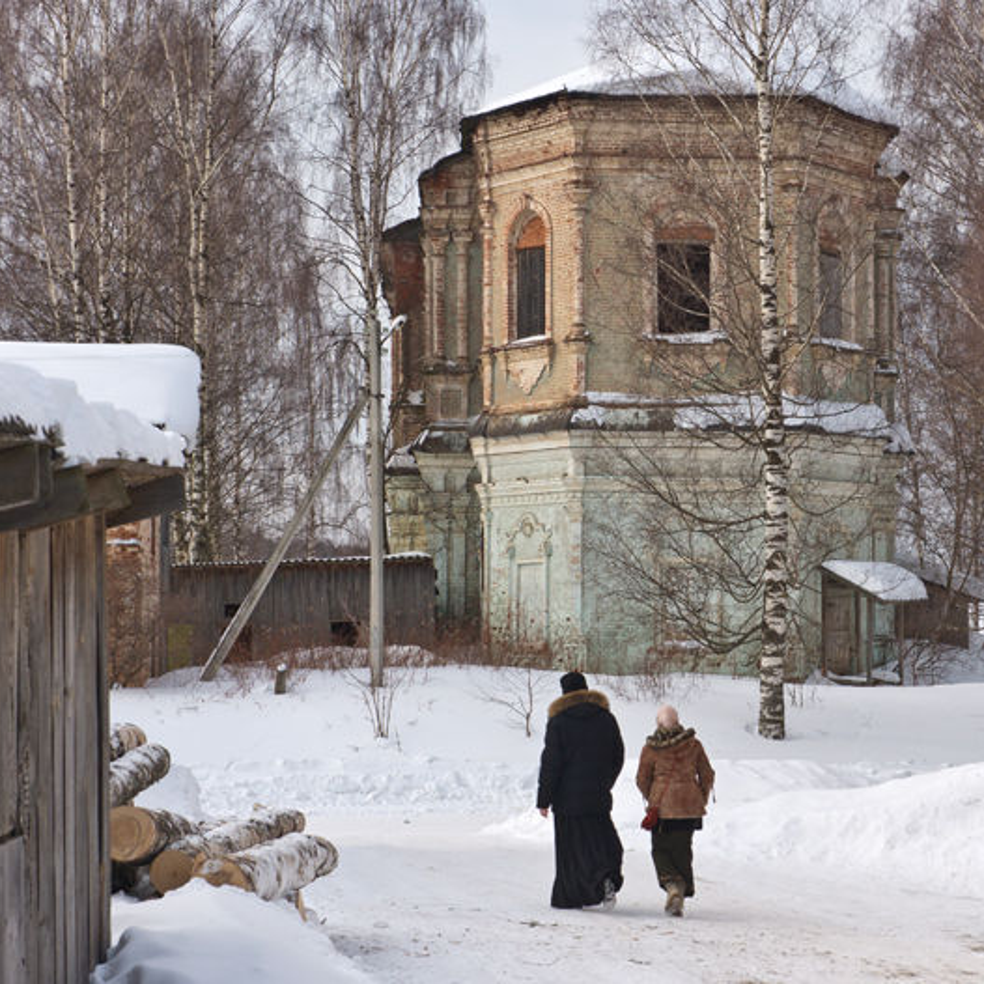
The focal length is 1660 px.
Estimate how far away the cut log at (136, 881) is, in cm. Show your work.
Edge pixels: (111, 889), (154, 889)
True span ≈ 23.2 cm
Apparent span = 154 - 111 = 43 px
Distance = focal length · true span / apparent span = 1660 · 23.2 / 43 = 895.6 cm
